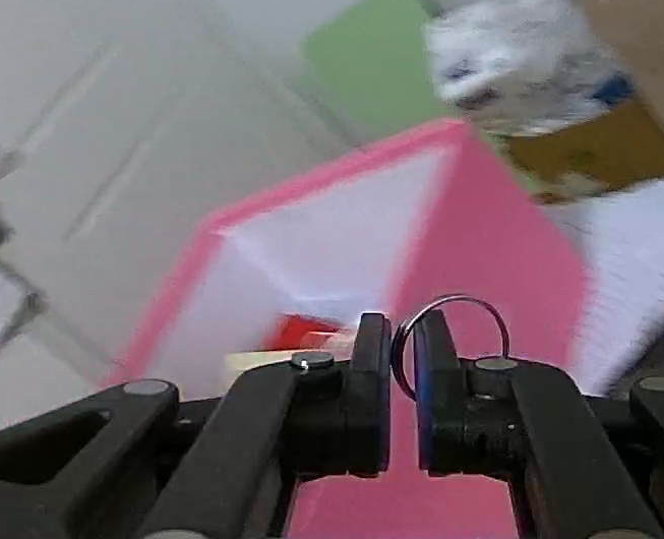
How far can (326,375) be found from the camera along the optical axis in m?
0.10

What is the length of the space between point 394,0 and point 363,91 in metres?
0.24

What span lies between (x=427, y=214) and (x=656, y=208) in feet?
0.45

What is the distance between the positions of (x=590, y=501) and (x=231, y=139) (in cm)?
156.6

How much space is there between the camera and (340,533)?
22.2 cm

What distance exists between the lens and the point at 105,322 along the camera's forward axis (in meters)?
1.35

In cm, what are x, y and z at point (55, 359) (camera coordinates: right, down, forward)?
(-48.7, 16.9, 128.4)

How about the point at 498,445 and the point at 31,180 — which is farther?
the point at 31,180

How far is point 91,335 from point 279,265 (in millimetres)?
969

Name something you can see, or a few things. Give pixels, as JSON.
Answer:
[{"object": "ring", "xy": [449, 322]}]

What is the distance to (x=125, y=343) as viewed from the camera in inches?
54.01

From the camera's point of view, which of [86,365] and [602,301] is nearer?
[602,301]

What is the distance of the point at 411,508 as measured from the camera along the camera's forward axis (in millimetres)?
241

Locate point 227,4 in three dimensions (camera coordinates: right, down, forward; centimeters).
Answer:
(-23.9, -58.0, 161.0)

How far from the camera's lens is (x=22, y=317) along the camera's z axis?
1.26 meters

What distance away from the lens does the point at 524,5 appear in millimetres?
1157

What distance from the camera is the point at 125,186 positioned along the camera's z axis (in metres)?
1.42

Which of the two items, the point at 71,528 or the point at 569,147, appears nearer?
the point at 71,528
